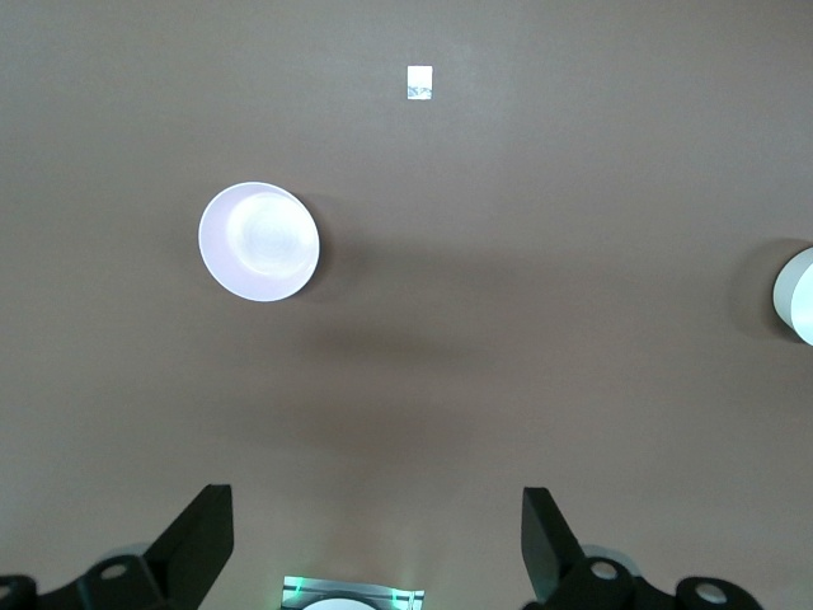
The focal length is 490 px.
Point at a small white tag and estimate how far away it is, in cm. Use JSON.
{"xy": [421, 84], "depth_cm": 48.0}
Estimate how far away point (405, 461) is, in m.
0.628
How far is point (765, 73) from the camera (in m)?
0.480
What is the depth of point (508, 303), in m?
0.558
